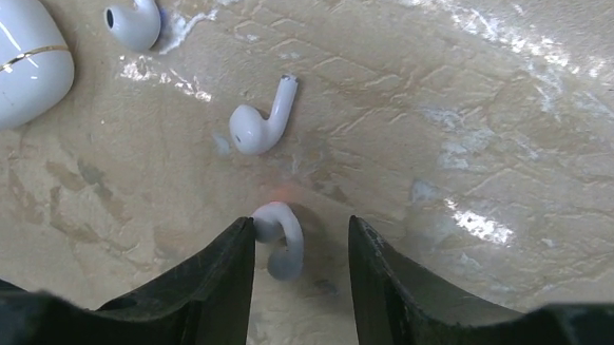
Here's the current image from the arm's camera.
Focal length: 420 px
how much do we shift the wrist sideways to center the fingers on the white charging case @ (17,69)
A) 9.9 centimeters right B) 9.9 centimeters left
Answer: B)
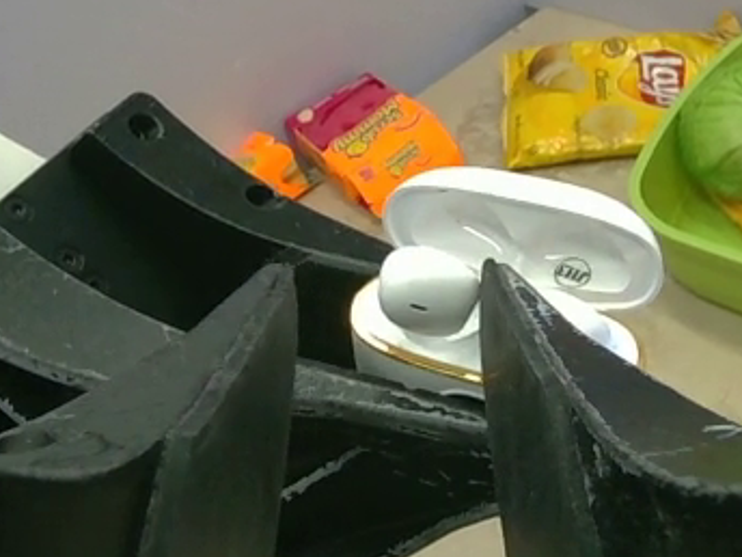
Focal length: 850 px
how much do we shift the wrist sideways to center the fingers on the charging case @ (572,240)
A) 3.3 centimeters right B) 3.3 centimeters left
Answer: A)
